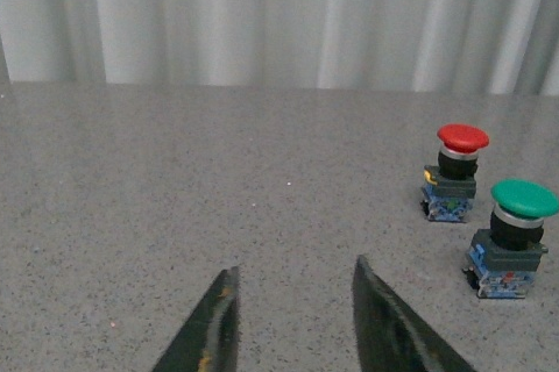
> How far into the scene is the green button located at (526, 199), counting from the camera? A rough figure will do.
As far as I can tell, the green button located at (526, 199) is 11 in from the camera.
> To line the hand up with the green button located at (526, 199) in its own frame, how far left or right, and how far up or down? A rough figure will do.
The alignment correction needed for the green button located at (526, 199) in the gripper's frame is 6 in right and 3 in down.
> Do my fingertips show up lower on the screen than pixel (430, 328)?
No.
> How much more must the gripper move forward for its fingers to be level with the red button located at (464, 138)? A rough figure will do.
To be level with the red button located at (464, 138), the gripper must still advance 9 in.
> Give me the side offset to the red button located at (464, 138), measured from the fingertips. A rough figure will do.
The side offset from the fingertips to the red button located at (464, 138) works out to 6 in right.
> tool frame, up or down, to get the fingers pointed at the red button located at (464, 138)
To aim directly at the red button located at (464, 138), the end effector must shift, in its own frame, down.
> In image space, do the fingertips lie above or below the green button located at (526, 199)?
In the photo, the fingertips are below the green button located at (526, 199).
